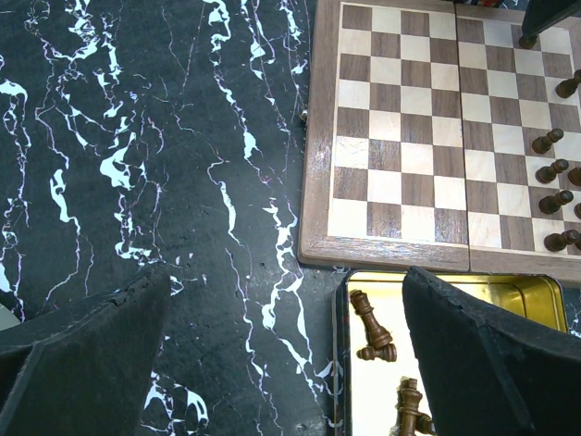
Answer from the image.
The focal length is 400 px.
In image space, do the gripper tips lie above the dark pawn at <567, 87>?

no

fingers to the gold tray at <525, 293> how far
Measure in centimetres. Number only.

27.6

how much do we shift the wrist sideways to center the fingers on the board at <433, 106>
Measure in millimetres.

136 right

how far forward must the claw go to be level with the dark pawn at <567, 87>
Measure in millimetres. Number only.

265

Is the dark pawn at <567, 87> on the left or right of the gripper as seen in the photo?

right

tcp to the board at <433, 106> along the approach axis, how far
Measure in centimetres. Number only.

24.6

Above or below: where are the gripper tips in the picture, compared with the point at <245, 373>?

above

